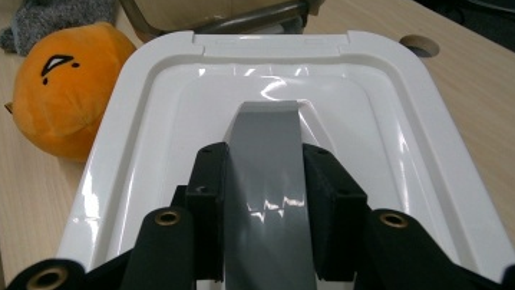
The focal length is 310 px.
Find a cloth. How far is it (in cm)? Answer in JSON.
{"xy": [50, 12], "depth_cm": 40.3}
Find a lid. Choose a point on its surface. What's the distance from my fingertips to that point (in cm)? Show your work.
Where the fingertips would meet: at (255, 163), depth ≈ 11.2 cm
Lid: at (214, 3), depth ≈ 44.6 cm
Ahead = object depth - fingertip depth = 44.6 - 11.2 = 33.4 cm
Right of the fingertips ≈ -3.2 cm
Down from the fingertips ≈ -20.9 cm
Straight-line distance = √(ahead² + right² + down²) = √(33.4² + (-3.2)² + (-20.9)²) = 39.5 cm
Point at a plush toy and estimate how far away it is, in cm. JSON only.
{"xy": [71, 66], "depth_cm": 24.1}
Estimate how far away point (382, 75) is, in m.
0.179
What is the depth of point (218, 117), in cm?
16.6
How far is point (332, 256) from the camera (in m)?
0.074
